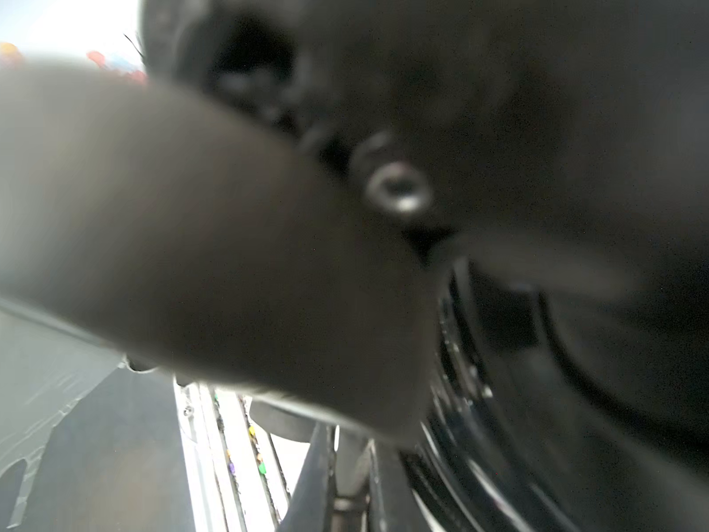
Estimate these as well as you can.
Query: How far off is the surface at (142, 497) from whoever took this picture?
Result: 302mm, roughly.
Query: How far off is the surface at (274, 454) from whoever took this picture?
Result: 303mm, roughly.
Query: How far off is the surface at (112, 458) from whoever took this picture?
Result: 329mm, roughly.
Query: How far off is the surface at (112, 370) from whoever took this picture?
Result: 392mm, roughly.
